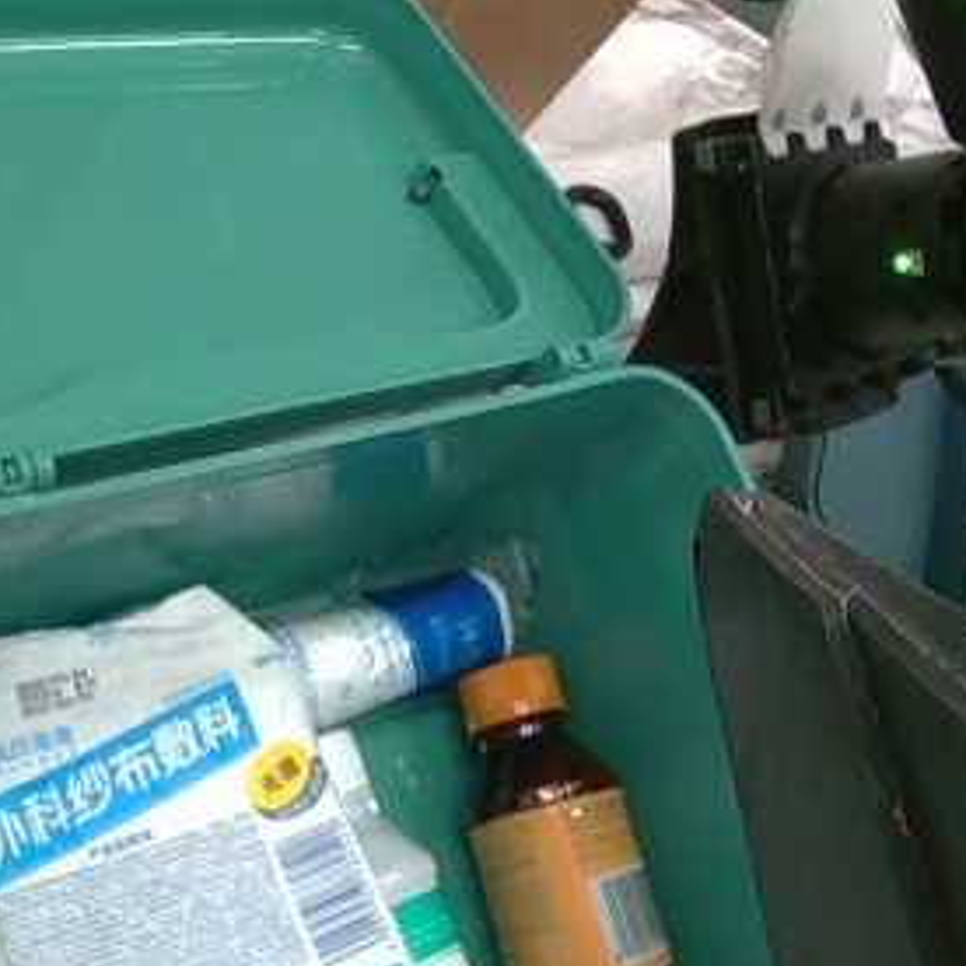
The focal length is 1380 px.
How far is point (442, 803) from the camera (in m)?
0.388
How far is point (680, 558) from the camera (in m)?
0.359
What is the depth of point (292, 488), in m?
0.306
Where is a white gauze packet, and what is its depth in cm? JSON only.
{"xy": [190, 964], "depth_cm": 27.4}
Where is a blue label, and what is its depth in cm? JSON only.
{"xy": [120, 778], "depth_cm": 28.8}
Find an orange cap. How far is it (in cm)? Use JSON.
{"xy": [509, 691], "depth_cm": 38.4}
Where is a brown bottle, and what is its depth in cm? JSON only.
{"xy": [558, 848], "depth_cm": 35.8}
